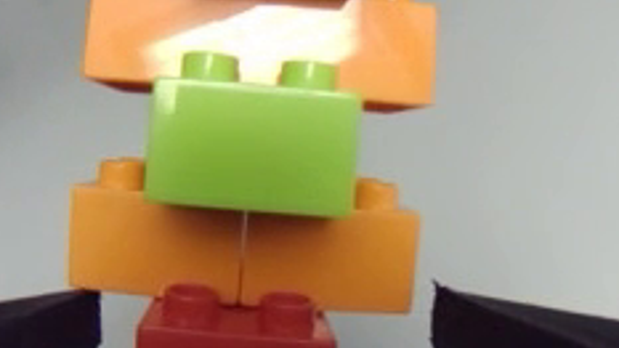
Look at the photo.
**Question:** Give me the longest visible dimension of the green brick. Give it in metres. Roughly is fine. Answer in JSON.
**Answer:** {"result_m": 0.03}

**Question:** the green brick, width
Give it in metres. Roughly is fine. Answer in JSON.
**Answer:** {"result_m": 0.02}

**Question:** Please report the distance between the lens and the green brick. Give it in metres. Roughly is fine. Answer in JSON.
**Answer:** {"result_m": 0.09}

